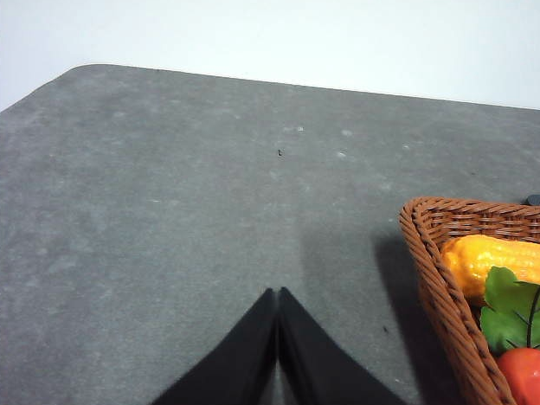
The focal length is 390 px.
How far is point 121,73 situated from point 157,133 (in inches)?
10.25

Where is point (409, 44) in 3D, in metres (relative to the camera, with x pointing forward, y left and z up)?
(0.689, -0.246, 0.278)

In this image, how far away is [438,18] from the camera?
66.4cm

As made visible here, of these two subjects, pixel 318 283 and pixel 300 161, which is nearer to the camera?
pixel 318 283

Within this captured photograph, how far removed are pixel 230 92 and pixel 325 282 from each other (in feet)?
1.469

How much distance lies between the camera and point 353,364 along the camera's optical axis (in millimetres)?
81

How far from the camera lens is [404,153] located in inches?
20.44

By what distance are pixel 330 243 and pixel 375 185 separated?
0.127m

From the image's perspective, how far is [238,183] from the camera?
0.417 m

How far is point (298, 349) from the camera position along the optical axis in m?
0.087

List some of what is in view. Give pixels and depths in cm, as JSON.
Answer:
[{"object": "red-orange tomato-like vegetable", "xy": [526, 377], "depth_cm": 19.0}, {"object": "brown wicker basket", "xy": [440, 281], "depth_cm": 21.8}, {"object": "yellow corn cob", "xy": [496, 259], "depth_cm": 24.9}, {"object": "grey table", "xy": [167, 187], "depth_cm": 39.8}]

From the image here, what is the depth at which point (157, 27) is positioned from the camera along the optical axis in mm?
681

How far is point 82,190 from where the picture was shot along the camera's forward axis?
378 mm

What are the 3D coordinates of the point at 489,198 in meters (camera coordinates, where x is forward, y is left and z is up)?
(0.440, -0.248, 0.004)

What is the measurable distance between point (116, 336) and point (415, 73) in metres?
0.673

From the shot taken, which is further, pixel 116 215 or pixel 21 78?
pixel 21 78

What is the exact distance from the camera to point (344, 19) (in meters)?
0.668
